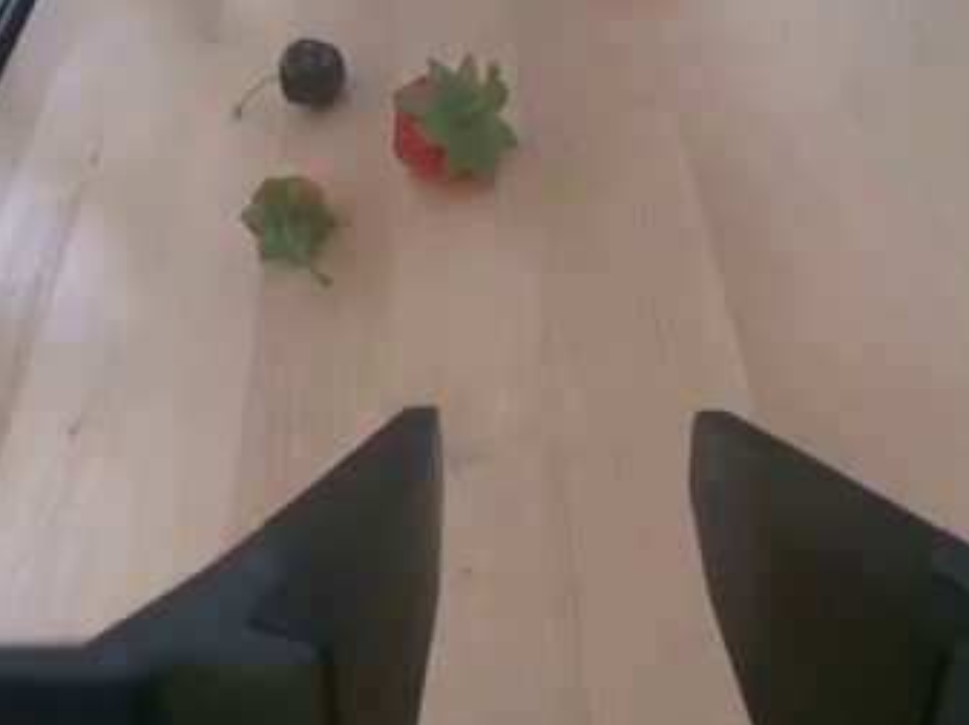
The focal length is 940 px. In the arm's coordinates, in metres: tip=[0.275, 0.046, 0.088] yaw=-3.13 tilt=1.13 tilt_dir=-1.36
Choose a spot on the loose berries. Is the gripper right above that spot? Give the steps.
Loose berries: pixel (447, 116)
Going straight down, the gripper lands at: (741, 717)
Gap right in the image ≈ -0.052 m
Gap up in the image ≈ 0.168 m
Image right, in the arm's axes = (cos(yaw), sin(yaw)) = (cos(-3.13), sin(-3.13)) = (-1.000, -0.012)
Image up, in the arm's axes = (-sin(yaw), cos(yaw)) = (0.012, -1.000)
Move = gap right × image right + gap up × image up = -0.052 × (-1.000, -0.012) + 0.168 × (0.012, -1.000) = (0.054, -0.167) m
New position = tip + move = (0.275, 0.046) + (0.054, -0.167) = (0.329, -0.121) m
Distance to move = √(0.054² + (-0.167)²) = 0.176 m
Lined up (within 0.02 m)? 0.176 ≥ 0.02, so no
